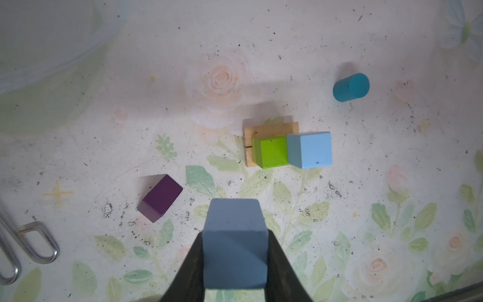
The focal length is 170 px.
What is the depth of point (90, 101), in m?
0.210
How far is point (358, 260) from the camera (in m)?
0.271
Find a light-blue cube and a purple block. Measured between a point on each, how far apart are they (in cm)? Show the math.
Light-blue cube: pixel (235, 232), depth ≈ 7.7 cm
Purple block: pixel (161, 196), depth ≈ 20.8 cm
Offset in the image plane ≈ 9.3 cm
Depth offset = 20.8 − 7.7 = 13.1 cm
Total distance = √(offset in the image plane² + depth offset²) = √(9.3² + 13.1²) = 16.1 cm
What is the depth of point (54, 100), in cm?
20.5
